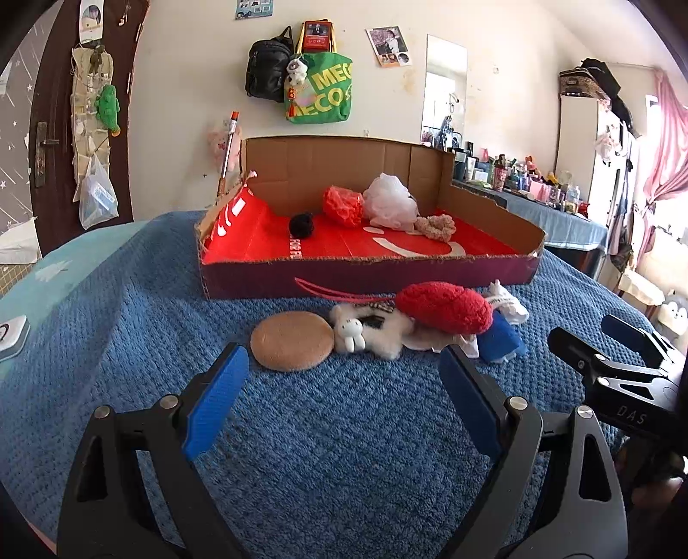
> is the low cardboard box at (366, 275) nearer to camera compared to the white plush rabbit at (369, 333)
no
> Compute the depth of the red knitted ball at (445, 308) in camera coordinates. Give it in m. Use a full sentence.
The distance from the camera to the red knitted ball at (445, 308) is 0.169 m.
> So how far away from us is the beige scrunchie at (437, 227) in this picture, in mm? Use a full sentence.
The camera is separated from the beige scrunchie at (437, 227) by 386 mm.
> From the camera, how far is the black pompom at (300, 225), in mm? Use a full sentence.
The camera sees the black pompom at (300, 225) at a depth of 335 mm.
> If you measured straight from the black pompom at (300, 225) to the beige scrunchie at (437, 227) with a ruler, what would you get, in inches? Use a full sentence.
Measured point to point, the black pompom at (300, 225) and the beige scrunchie at (437, 227) are 8.1 in apart.
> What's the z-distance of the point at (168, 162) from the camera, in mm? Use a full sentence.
The range from the camera to the point at (168, 162) is 1169 mm.
